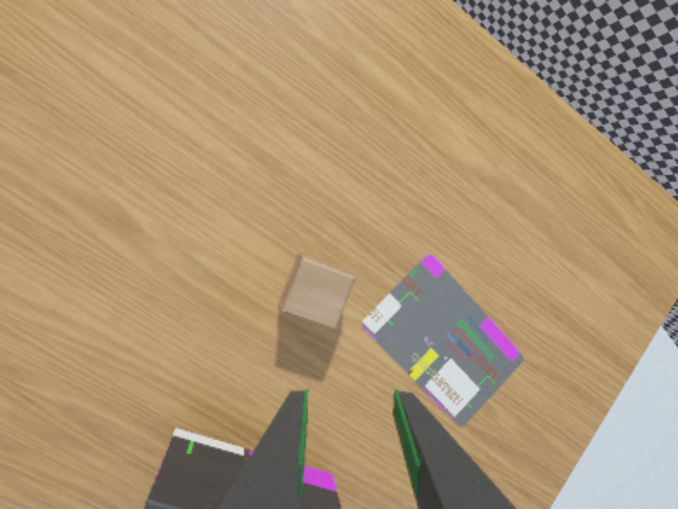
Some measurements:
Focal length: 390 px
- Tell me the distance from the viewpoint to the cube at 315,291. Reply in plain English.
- Looks like 6.9 inches.
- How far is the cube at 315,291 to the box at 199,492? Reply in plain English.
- 3.6 inches or so.
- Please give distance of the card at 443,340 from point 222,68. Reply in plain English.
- Approximately 7.1 inches.
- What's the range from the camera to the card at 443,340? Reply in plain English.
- Somewhere near 8.6 inches.
